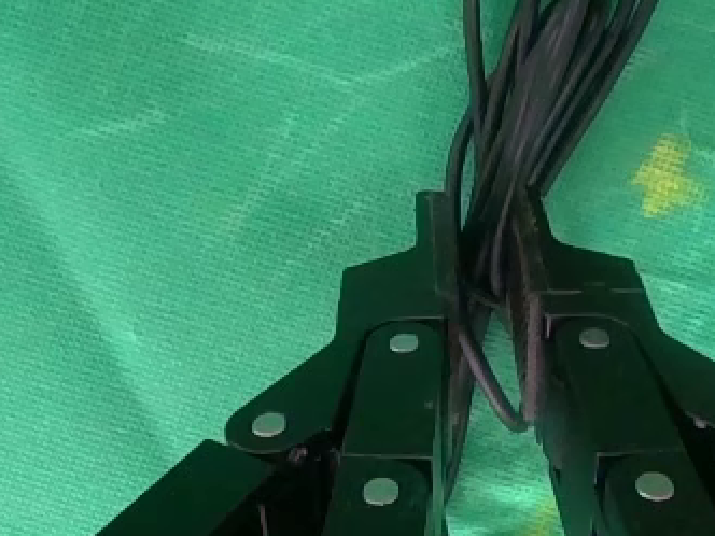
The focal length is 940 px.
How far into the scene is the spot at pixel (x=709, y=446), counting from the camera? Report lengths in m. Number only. 0.100
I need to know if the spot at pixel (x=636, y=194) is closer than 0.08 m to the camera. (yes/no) no
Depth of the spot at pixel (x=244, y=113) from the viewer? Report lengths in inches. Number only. 6.8
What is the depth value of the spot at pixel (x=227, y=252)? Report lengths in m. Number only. 0.179
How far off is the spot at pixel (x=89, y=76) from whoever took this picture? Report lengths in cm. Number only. 17.3
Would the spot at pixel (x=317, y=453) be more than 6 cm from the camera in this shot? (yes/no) yes
